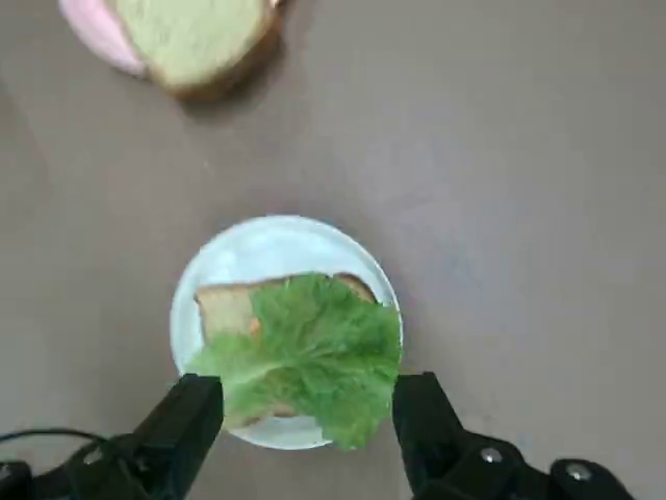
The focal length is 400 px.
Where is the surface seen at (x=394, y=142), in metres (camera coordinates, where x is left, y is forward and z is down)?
(-0.046, 0.318, -0.089)

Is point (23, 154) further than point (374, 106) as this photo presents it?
Yes

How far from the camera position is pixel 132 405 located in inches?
13.92

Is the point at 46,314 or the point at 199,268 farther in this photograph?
the point at 46,314

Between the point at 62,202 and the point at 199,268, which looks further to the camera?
the point at 62,202

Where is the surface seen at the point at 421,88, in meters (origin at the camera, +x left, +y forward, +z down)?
(-0.067, 0.314, -0.130)

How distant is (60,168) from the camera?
352 millimetres

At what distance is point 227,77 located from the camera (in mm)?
284

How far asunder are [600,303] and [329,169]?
235 mm

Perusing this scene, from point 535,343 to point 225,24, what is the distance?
0.329 metres

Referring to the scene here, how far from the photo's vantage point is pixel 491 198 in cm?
31.2

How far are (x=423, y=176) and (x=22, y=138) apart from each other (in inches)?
13.87

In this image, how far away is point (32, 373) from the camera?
14.32 inches

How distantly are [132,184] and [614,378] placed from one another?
0.421 meters

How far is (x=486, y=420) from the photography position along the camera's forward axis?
12.56 inches

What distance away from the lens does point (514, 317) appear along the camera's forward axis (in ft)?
1.028

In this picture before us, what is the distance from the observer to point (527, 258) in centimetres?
31.1
